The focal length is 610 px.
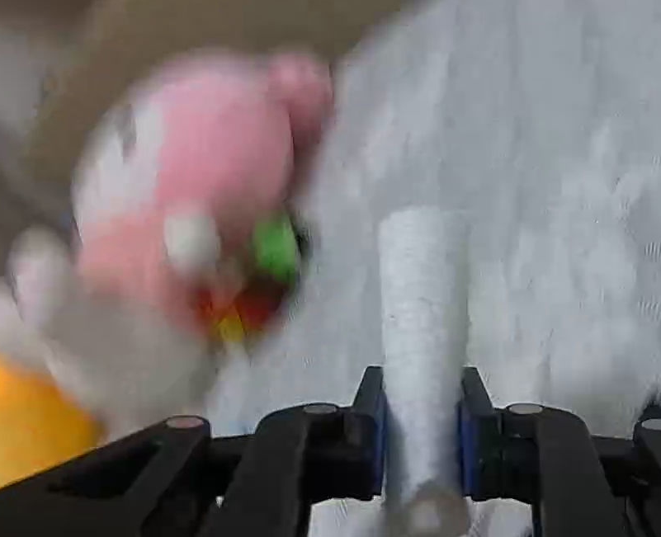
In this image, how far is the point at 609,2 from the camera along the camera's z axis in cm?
40.1

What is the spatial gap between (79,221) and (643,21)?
0.586 metres

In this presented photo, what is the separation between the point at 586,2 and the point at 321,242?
30.7cm

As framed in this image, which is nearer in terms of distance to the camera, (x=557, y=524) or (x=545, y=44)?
(x=557, y=524)

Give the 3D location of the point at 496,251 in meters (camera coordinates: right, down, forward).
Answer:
(0.099, -0.010, 0.359)

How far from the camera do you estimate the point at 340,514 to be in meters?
0.324

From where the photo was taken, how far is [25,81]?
1.253 meters

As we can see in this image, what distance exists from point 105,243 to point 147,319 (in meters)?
0.096

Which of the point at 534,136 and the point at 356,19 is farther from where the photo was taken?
the point at 356,19

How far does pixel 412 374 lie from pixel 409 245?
0.033 meters

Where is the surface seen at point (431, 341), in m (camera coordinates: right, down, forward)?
(0.021, 0.016, 0.129)

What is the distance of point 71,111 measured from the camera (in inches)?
40.15

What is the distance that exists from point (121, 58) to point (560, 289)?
839 millimetres

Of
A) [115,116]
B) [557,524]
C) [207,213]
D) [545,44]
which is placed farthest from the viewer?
[115,116]

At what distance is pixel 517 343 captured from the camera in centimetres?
30.4

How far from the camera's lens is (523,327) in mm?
307

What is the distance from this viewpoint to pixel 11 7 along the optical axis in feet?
4.046

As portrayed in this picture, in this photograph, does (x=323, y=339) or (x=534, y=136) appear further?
(x=323, y=339)

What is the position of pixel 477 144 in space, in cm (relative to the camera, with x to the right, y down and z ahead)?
(10.7, -9.2, 44.0)

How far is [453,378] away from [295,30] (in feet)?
2.550

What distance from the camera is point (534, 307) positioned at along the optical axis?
0.309 metres

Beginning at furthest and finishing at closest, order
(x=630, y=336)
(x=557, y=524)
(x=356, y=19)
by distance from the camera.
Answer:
(x=356, y=19) > (x=630, y=336) > (x=557, y=524)

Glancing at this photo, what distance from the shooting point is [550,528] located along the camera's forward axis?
0.199 ft
